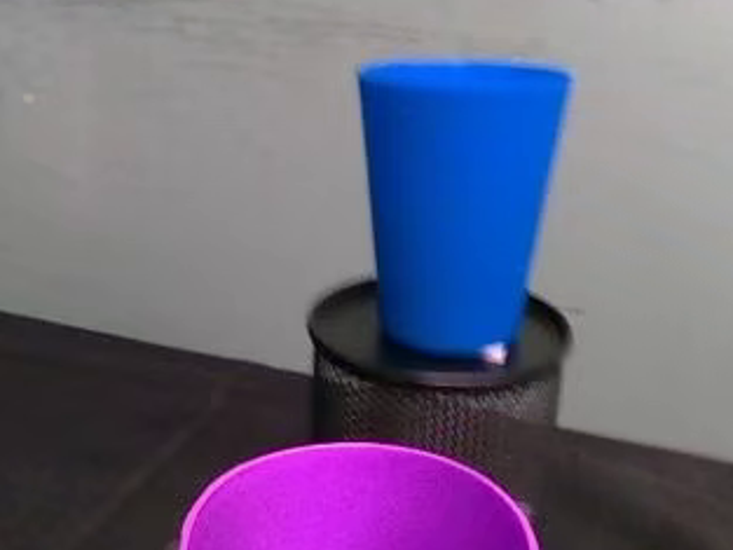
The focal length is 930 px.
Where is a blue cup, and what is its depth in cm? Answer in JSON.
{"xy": [460, 129], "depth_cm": 24.8}
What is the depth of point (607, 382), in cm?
68.4
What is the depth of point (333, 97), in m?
0.71
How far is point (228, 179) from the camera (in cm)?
77.7
